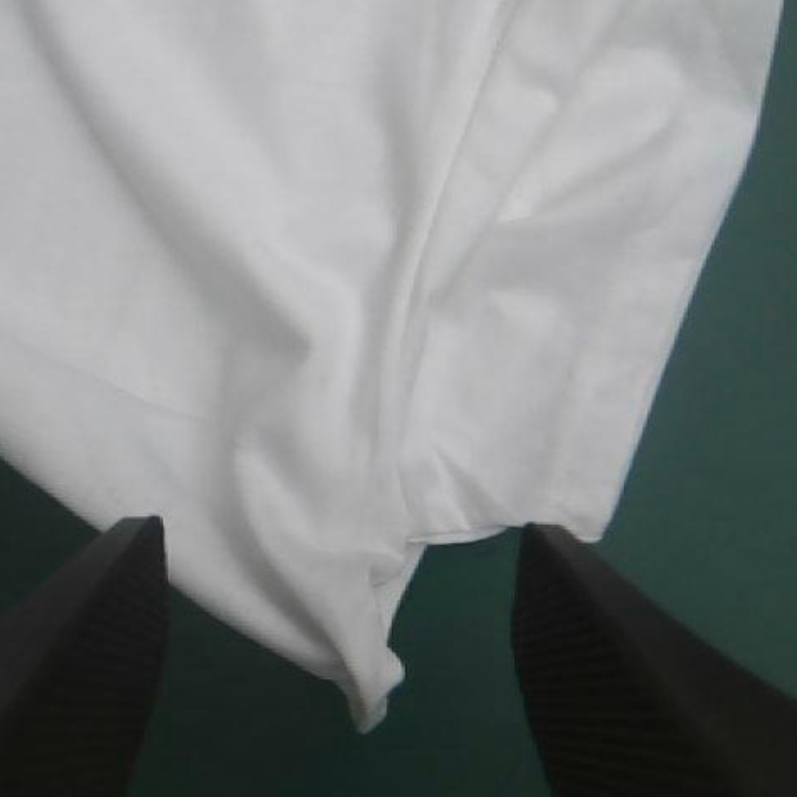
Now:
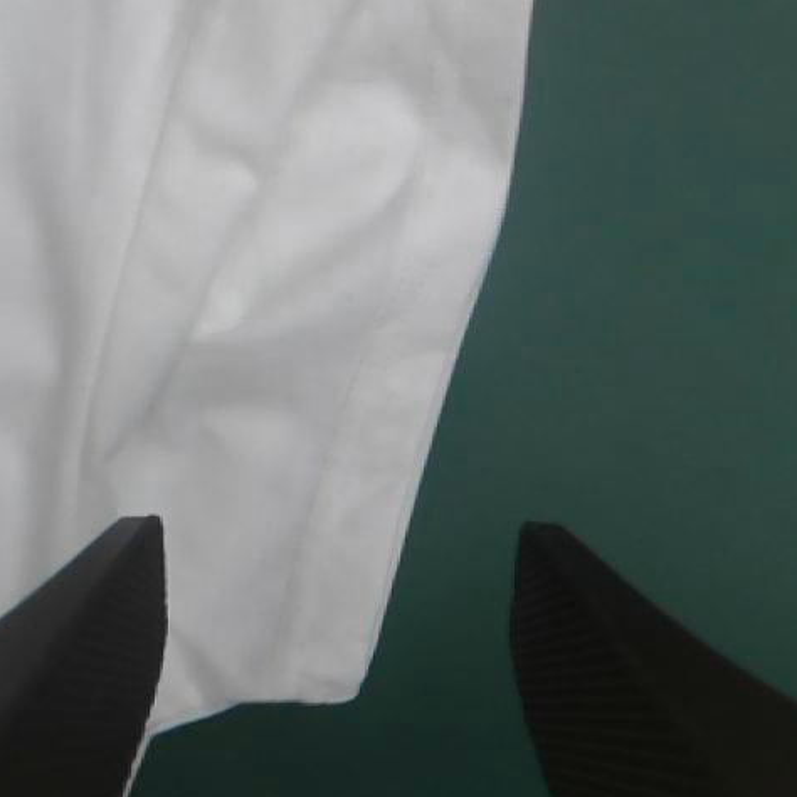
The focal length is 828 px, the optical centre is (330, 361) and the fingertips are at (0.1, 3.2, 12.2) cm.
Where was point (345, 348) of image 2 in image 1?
[610, 250]
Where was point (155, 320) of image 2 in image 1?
[472, 203]
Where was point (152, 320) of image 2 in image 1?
[470, 203]
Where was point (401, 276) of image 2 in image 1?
[661, 193]
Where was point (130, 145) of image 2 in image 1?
[467, 72]
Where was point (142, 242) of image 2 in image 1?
[468, 145]
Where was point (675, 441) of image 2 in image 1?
out of view
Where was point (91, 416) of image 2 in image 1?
[421, 268]
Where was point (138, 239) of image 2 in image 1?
[466, 142]
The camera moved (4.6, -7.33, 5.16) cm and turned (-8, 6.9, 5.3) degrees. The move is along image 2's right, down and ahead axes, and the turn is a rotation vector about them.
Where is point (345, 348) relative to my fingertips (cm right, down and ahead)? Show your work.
In image 1: (610, 250)
Lens distortion: small
With the camera's turn undone = (610, 250) rotated by (8, -6.9, -5.3) degrees = (493, 114)
Parallax in y = 114 - 348 = -234 px
Pixels from centre = 114 - 361 = -247 px
Depth = (focal length * move down - pixels from centre * move ahead) / parallax = (828 * (-7.33) - (-247) * 5.16) / (-234) = (-6069.24 - (-1274.52)) / (-234) = -4794.72 / (-234) = 20.5 cm
Right of the camera = (x - centre x) * depth / focal length = (345 - 330) * 20.5 / 828 = 0.4 cm
Down from the camera = (y - centre y) * depth / focal length = (348 - 361) * 20.5 / 828 = -0.3 cm
Offset = (right, down, depth) - fingertips = (0.4, -0.3, 20.5) - (0.1, 3.2, 12.2) = (0.3, -3.5, 8.3) cm
Is that point where the fingertips would close? no
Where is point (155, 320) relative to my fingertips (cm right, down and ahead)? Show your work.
In image 1: (472, 203)
Lens distortion: small
With the camera's turn undone = (472, 203) rotated by (8, -6.9, -5.3) degrees = (353, 74)
Parallax in y = 74 - 320 = -246 px
Pixels from centre = 74 - 361 = -287 px
Depth = (focal length * move down - pixels from centre * move ahead) / parallax = (828 * (-7.33) - (-287) * 5.16) / (-246) = (-6069.24 - (-1480.92)) / (-246) = -4588.32 / (-246) = 18.7 cm
Right of the camera = (x - centre x) * depth / focal length = (155 - 330) * 18.7 / 828 = -4.0 cm
Down from the camera = (y - centre y) * depth / focal length = (320 - 361) * 18.7 / 828 = -0.9 cm
Offset = (right, down, depth) - fingertips = (-4.0, -0.9, 18.7) - (0.1, 3.2, 12.2) = (-4.1, -4.1, 6.5) cm
Is that point where the fingertips would close? no
